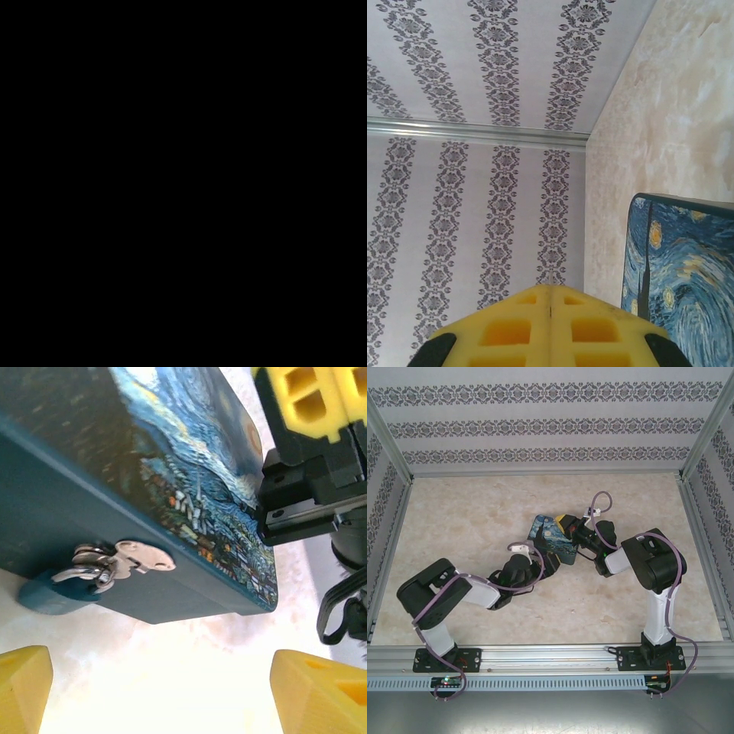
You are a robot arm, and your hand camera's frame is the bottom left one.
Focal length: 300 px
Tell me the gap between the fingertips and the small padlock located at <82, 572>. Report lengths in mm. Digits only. 39
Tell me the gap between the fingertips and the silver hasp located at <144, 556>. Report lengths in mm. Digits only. 34
